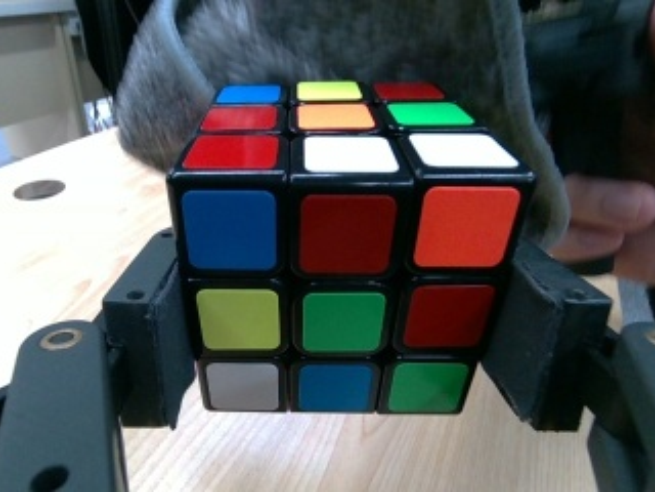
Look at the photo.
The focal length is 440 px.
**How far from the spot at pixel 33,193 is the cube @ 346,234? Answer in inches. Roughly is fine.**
18

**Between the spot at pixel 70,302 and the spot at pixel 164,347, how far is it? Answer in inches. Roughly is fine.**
10

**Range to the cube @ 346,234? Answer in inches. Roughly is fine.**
3

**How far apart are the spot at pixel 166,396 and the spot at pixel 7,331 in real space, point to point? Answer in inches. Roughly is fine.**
10

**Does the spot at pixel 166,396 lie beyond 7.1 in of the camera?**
No.

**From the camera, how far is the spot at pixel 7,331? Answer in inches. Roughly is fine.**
10

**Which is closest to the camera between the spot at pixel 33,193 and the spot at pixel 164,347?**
spot at pixel 164,347

